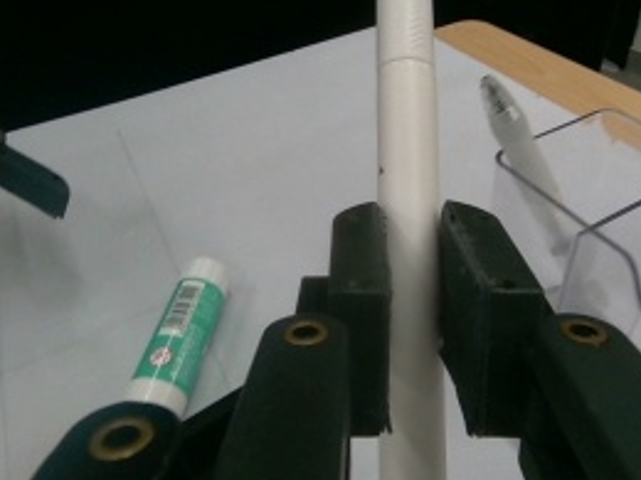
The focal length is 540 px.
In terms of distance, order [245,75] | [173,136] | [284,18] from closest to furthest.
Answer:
[173,136] < [245,75] < [284,18]

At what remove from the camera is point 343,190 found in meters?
0.342

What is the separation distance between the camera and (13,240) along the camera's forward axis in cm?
34.5

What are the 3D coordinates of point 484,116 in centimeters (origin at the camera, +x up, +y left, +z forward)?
(9.2, -12.2, 38.6)

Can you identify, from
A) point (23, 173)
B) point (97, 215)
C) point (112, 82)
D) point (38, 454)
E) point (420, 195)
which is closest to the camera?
point (420, 195)

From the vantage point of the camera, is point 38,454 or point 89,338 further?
point 89,338

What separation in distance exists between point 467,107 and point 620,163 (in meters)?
0.213

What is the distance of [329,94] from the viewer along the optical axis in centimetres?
43.5

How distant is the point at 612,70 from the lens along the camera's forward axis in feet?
5.532

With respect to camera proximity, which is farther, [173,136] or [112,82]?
[112,82]

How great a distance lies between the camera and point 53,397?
10.12 inches

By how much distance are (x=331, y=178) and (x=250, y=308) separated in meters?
0.113

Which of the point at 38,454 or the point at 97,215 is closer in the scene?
the point at 38,454

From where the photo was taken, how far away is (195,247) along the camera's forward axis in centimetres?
32.1

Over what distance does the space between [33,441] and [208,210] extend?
6.11 inches

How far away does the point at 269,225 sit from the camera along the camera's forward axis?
32.7cm

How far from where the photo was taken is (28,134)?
0.440 m

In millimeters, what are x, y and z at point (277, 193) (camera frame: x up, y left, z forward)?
(31, 27, 349)

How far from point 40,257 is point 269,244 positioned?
137 mm

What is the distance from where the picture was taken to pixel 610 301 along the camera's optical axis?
0.156 meters

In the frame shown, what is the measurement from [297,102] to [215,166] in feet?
0.317

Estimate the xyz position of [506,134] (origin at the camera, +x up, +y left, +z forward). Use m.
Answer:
(0.034, -0.061, 0.168)

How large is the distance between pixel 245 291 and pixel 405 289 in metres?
0.210
